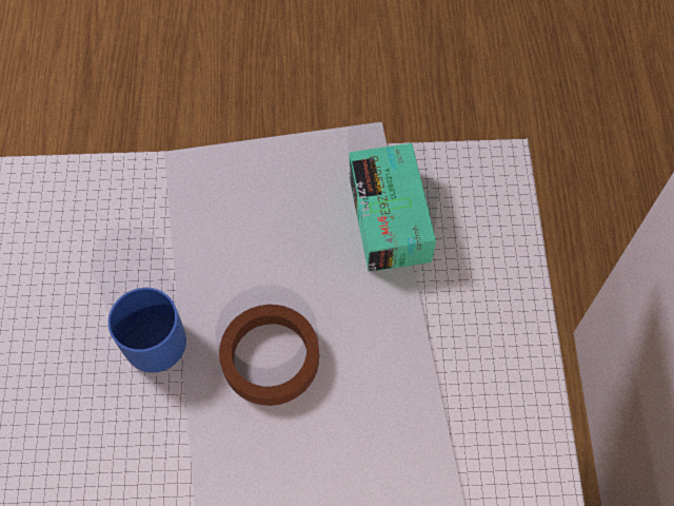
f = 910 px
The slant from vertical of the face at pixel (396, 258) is 0°.
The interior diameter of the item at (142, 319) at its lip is 63 mm.
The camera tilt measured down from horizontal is 64°.
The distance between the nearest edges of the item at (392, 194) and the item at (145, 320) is 204 mm.
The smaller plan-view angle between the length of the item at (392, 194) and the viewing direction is 9°.
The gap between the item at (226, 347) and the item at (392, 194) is 91 mm.
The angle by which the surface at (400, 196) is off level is 0°.
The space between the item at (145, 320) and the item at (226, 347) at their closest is 39 mm.
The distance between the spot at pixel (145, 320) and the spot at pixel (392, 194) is 292 mm.
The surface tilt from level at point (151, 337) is 0°.
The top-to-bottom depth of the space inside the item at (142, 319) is 61 mm.
